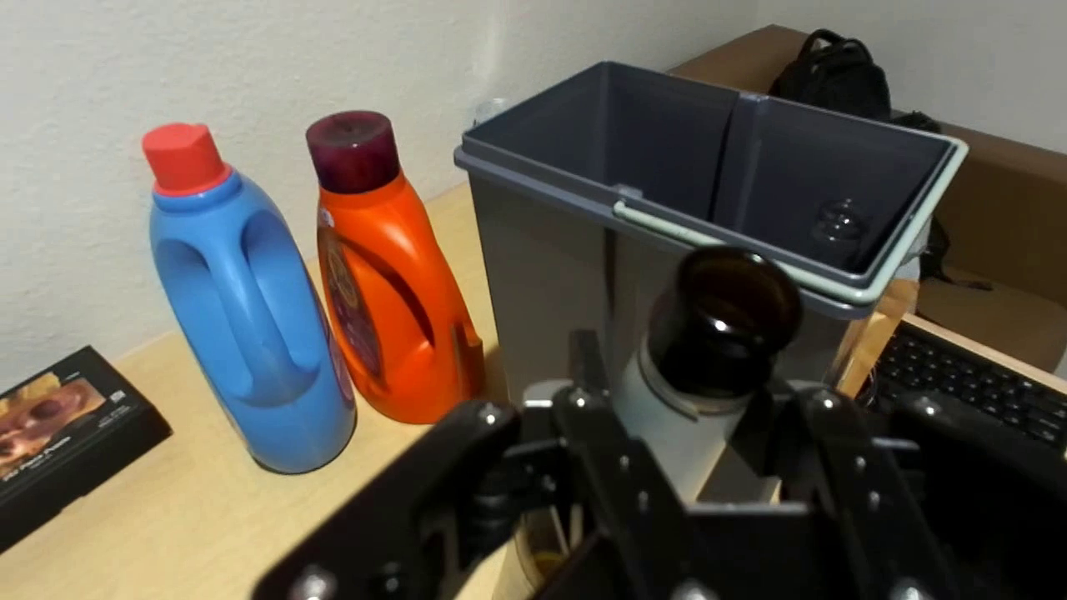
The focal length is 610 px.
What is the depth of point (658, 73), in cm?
38.2
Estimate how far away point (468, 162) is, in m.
0.326
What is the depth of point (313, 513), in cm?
55.7
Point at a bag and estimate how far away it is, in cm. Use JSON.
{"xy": [831, 80], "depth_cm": 111.1}
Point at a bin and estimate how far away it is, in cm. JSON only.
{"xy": [646, 163], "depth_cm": 42.2}
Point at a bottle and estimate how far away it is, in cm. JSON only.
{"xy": [242, 298], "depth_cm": 47.2}
